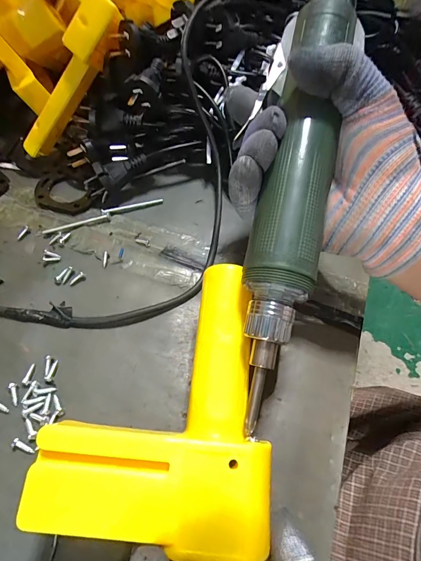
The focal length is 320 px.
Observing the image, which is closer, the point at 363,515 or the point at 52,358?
the point at 52,358

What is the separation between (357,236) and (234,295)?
7.8cm

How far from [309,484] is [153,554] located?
4.11 inches

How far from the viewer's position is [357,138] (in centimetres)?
17.5

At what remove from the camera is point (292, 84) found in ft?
0.57

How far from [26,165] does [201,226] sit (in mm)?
182

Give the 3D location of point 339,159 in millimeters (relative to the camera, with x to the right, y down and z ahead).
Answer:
(75, -71, 189)

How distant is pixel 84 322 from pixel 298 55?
0.21m

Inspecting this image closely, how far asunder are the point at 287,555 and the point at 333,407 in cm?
9.5

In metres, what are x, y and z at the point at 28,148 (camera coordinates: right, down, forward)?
(-0.170, -0.123, 0.302)

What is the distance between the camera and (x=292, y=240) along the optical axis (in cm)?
16.3

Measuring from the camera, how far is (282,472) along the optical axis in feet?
0.65

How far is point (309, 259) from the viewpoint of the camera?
16.5 cm

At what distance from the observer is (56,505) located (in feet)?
0.46

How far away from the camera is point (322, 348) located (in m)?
0.24

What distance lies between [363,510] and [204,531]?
215mm

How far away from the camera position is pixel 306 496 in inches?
7.56

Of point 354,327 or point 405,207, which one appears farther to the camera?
point 354,327

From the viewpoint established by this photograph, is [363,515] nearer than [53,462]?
No

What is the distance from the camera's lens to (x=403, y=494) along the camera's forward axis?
0.835ft

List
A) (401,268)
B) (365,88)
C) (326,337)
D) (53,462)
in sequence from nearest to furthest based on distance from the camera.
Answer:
(53,462)
(365,88)
(401,268)
(326,337)

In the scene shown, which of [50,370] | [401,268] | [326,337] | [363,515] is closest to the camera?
[401,268]

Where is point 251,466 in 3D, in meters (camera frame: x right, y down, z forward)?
(0.019, 0.087, 0.151)
